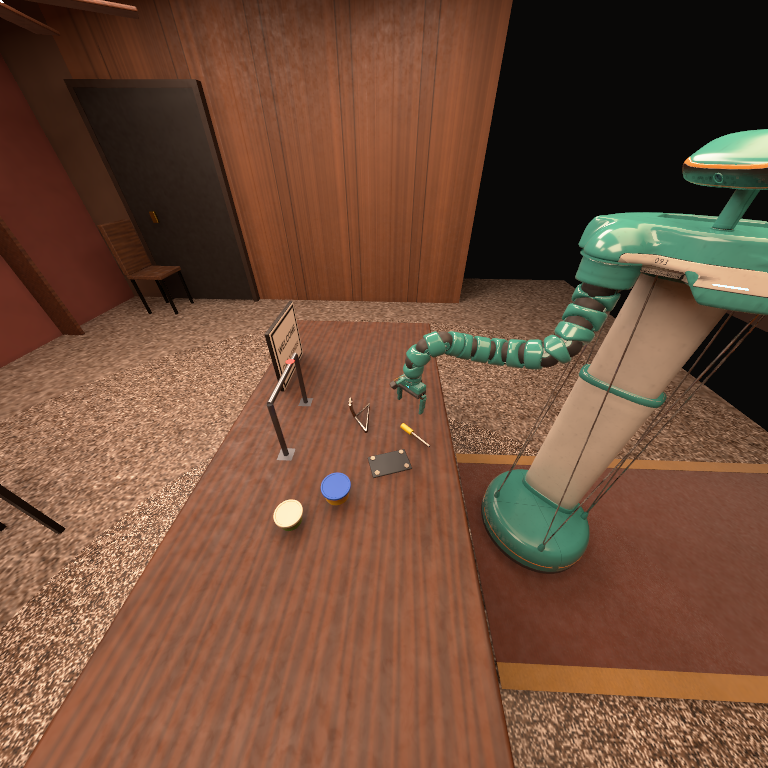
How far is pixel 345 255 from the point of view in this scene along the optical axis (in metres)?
3.978

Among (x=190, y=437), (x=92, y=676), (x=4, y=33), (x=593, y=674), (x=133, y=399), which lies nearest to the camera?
(x=92, y=676)

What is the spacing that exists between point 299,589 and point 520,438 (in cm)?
197.3

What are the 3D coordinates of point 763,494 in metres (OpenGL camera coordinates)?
(2.503, -0.729, -1.881)

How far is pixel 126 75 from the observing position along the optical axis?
295.7cm

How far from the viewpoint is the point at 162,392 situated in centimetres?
267.3

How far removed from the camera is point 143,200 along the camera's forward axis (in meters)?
3.575

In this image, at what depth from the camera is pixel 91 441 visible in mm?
2212

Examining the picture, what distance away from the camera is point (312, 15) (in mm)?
2666

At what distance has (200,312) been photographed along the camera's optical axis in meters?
4.034

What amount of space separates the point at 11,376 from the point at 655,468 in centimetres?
575.0

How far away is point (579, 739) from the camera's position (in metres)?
1.094

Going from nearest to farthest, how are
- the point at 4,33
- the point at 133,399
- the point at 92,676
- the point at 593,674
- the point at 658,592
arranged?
the point at 92,676 → the point at 593,674 → the point at 658,592 → the point at 133,399 → the point at 4,33

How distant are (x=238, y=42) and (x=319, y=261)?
2096 mm

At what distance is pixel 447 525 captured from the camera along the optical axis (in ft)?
3.131

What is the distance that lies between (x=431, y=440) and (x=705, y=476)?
220.0cm

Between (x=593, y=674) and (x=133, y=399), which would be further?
(x=133, y=399)

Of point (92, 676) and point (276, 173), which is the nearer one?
point (92, 676)

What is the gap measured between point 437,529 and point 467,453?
1.286 m

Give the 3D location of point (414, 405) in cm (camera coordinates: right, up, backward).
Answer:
(15.1, -10.7, -141.3)

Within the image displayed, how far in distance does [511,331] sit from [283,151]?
11.365ft

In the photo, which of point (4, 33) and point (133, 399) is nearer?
point (133, 399)

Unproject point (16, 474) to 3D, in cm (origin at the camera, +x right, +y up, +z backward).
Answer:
(-255.1, -62.8, -198.0)
